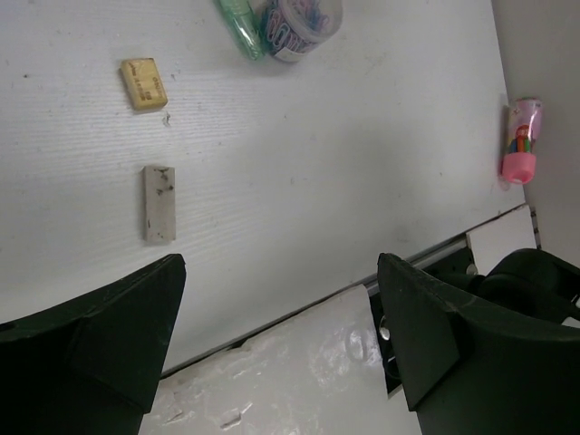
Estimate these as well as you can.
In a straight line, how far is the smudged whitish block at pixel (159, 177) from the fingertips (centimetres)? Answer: Around 14.5 centimetres.
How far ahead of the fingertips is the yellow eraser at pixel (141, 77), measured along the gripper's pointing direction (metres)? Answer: Around 0.155 metres.
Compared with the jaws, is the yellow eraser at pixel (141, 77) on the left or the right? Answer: Left.
